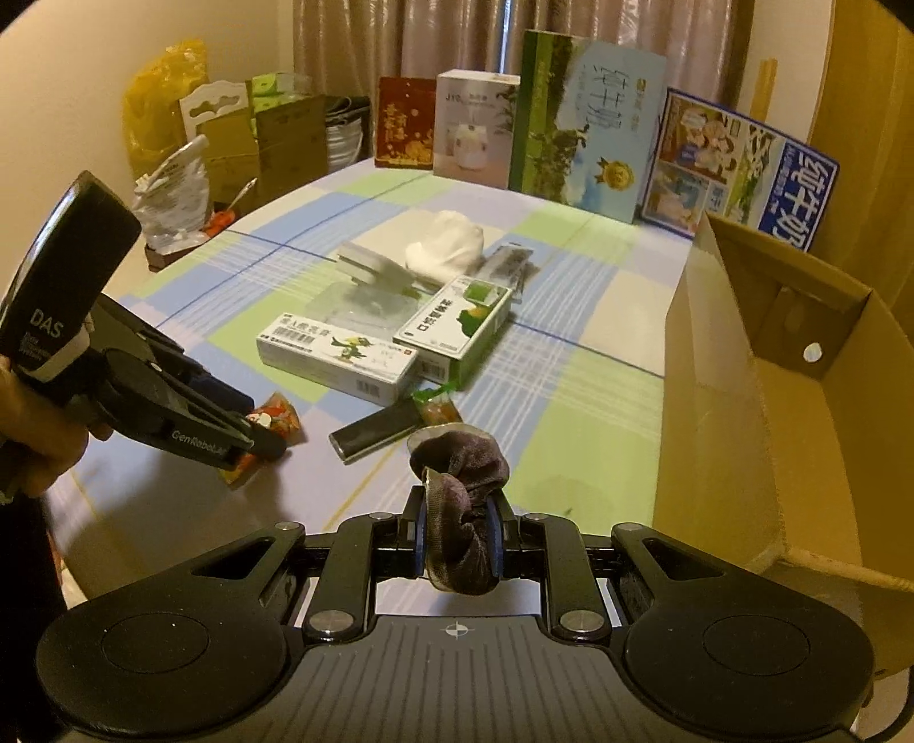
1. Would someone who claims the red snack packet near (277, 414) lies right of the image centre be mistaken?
yes
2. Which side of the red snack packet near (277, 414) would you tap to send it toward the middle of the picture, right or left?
left
